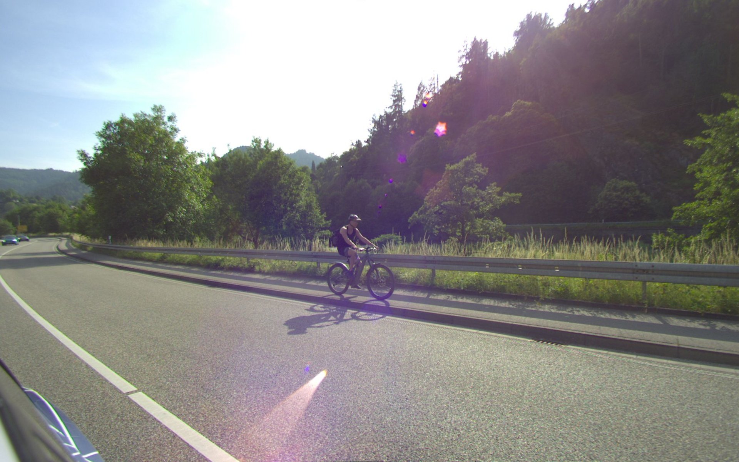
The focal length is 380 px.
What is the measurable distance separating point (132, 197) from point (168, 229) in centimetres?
394

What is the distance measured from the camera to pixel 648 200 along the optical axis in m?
67.1

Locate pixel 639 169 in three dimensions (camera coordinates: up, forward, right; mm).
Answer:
(10959, 71866, 51533)

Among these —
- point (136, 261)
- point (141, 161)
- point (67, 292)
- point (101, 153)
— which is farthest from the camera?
point (101, 153)

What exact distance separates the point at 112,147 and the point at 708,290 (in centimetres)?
3598

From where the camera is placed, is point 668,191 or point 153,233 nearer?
point 153,233

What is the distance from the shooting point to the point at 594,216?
73144mm

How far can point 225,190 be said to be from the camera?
43867 mm

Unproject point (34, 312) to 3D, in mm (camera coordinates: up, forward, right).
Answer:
(-1670, 7934, -6807)

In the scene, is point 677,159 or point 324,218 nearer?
point 324,218

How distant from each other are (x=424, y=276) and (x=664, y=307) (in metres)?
4.58

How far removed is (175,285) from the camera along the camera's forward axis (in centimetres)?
1252

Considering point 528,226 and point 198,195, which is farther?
point 528,226

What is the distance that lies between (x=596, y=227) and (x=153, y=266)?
67156 millimetres

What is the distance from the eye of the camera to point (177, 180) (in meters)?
31.8

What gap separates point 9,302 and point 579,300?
41.8ft

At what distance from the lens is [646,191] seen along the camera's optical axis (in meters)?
70.6

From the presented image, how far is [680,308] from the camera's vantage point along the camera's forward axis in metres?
5.91

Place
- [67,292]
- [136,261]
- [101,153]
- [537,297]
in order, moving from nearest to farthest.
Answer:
[537,297]
[67,292]
[136,261]
[101,153]

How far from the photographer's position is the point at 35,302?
9365mm

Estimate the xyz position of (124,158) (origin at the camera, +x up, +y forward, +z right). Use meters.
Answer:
(5.29, 29.50, -18.41)

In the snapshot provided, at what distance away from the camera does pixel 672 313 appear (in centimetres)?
583

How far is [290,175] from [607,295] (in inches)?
1514
